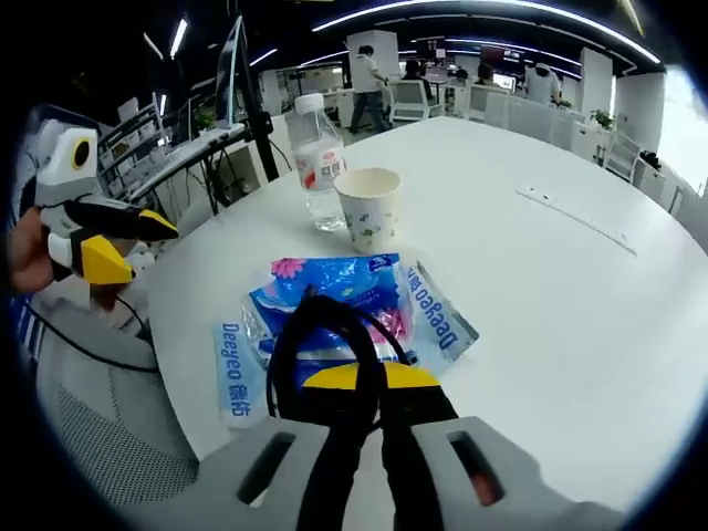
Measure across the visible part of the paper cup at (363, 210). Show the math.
Real size ≈ 5.4 cm
Edge pixels: (343, 210), (397, 210)
Size in the image = 397 - 343 = 54 px
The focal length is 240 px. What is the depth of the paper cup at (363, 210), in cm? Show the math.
Depth = focal length × real size / size in the image = 240 × 5.4 / 54 = 24.0 cm
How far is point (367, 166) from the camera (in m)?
0.470
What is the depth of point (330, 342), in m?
0.172
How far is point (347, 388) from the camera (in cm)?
8.1
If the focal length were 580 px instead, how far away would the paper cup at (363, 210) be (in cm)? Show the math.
Depth = focal length × real size / size in the image = 580 × 5.4 / 54 = 58.0 cm
